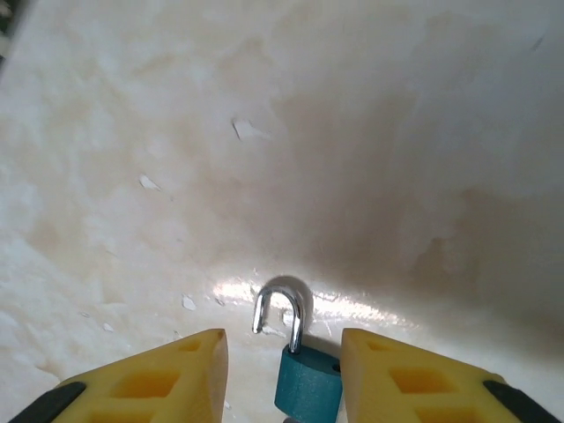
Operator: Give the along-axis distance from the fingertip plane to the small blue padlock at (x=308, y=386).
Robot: 1.5 centimetres
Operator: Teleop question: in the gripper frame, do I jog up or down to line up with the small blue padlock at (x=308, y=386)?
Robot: down
